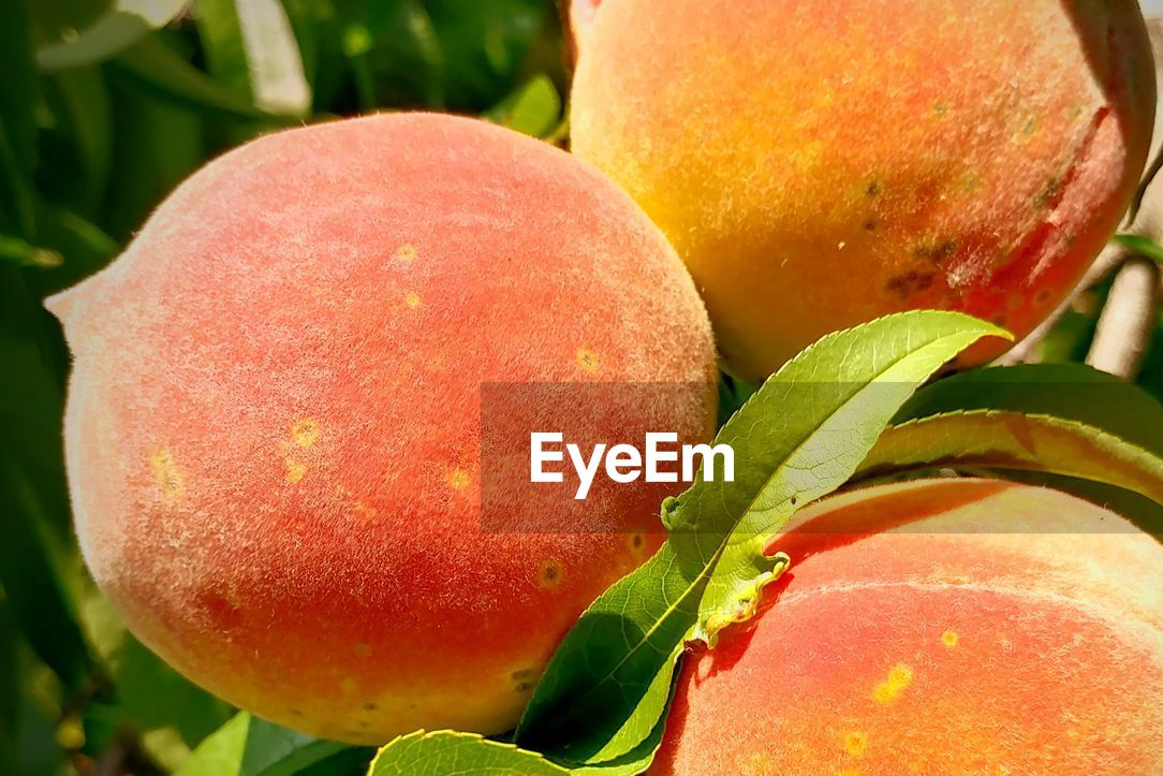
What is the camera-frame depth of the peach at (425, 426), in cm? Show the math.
Edges: (62, 426), (713, 426)
True size across the view ~ 6.9 cm
Apparent size = 713 - 62 = 651 px
Focal length ~ 1400 px
Distance = focal length * true size / apparent size = 1400 * 6.9 / 651 = 14.8 cm
